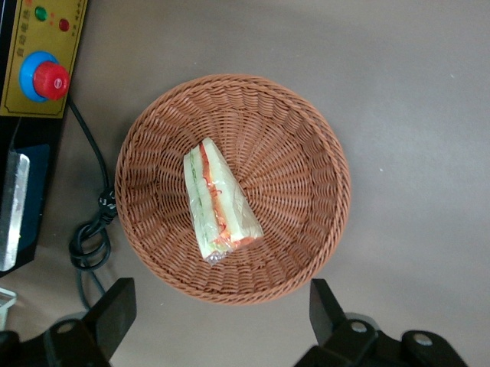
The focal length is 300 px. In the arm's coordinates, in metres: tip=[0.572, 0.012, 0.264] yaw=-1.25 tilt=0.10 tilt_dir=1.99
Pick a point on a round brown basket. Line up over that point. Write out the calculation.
Round brown basket: pixel (306, 153)
Where the gripper would land: (254, 195)
Offset right in the picture ≈ 0.068 m
Offset up in the picture ≈ 0.056 m
Picture right, in the arm's axes = (cos(yaw), sin(yaw)) = (cos(-1.25), sin(-1.25)) = (0.315, -0.949)
Picture up, in the arm's axes = (-sin(yaw), cos(yaw)) = (0.949, 0.315)
Move = offset right × picture right + offset up × picture up = 0.068 × (0.315, -0.949) + 0.056 × (0.949, 0.315) = (0.075, -0.047) m
New position = tip + move = (0.572, 0.012) + (0.075, -0.047) = (0.647, -0.035) m
Length of the move = √(0.075² + (-0.047)²) = 0.089 m
Lined up before the move (within 0.02 m)? 0.089 ≥ 0.02, so no
